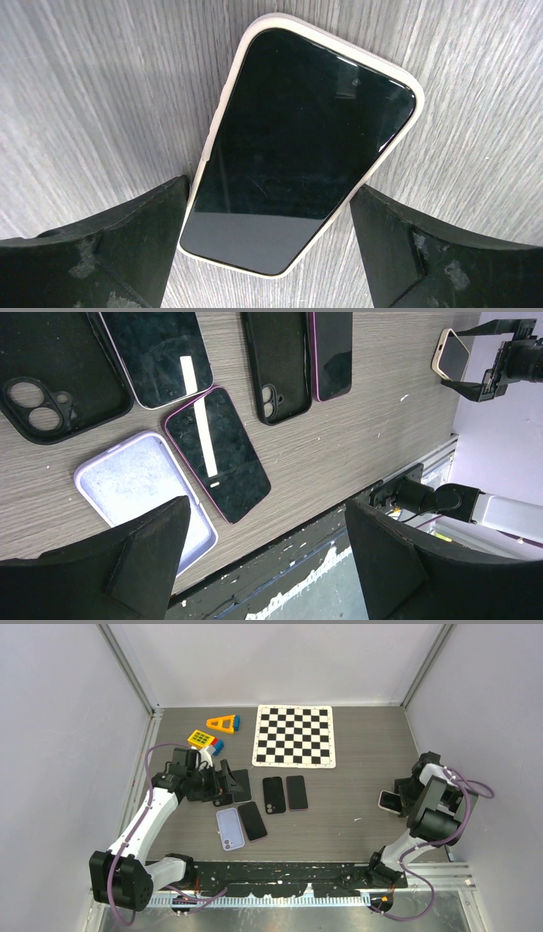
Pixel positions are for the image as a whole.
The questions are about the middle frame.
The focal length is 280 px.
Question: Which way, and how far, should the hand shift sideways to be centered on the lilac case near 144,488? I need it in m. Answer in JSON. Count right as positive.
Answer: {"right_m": -0.112}

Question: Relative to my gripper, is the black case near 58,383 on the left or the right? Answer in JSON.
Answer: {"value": "left"}

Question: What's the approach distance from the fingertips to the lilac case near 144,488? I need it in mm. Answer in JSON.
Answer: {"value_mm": 64}

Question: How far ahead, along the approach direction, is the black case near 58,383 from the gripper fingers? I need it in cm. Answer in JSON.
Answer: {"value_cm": 8.4}

